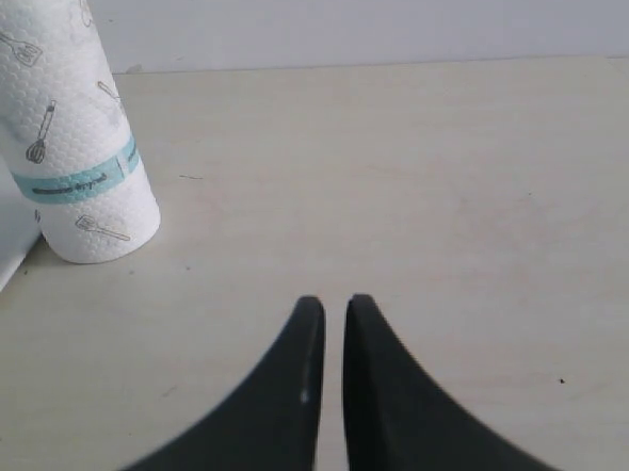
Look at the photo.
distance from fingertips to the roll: 27.6cm
